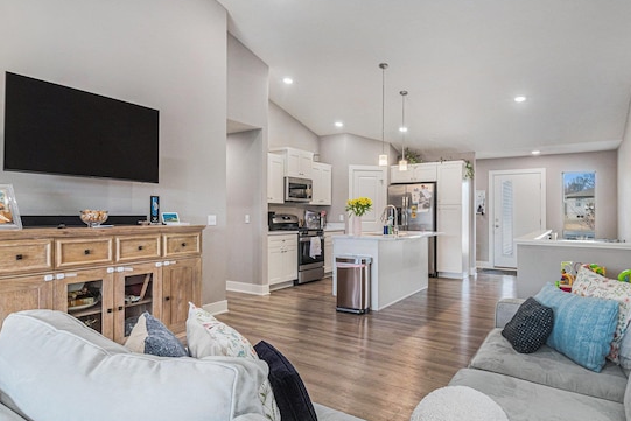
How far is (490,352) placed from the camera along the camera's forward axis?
82.4 inches

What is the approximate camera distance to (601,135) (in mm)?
6438

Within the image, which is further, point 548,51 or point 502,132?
point 502,132

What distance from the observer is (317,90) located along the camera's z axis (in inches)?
244

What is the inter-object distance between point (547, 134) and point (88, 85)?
6.77 m

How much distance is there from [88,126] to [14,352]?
2.80 metres

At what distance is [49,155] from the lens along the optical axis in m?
3.00

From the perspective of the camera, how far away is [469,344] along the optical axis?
11.5ft

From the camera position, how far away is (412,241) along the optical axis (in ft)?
18.9

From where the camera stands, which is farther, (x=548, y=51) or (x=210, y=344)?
(x=548, y=51)

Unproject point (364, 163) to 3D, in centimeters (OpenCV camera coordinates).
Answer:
(100, -95, 788)

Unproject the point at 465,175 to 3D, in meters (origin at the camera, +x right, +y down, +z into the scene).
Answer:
(2.96, -0.69, 7.59)

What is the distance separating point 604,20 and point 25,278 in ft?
18.0

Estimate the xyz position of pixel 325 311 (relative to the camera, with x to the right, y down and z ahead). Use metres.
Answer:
(0.13, 1.24, 4.72)

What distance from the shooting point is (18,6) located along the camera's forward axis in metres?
3.03

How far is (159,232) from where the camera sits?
3.46 meters

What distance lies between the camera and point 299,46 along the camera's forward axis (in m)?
5.13

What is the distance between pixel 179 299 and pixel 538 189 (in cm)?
760

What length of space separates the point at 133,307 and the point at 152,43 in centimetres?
263

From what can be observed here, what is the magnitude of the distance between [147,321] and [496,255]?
8.57 metres

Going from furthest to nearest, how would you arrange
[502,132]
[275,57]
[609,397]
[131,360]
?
[502,132] > [275,57] > [609,397] > [131,360]

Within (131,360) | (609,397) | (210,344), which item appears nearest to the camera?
(131,360)

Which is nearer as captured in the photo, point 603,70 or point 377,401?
point 377,401
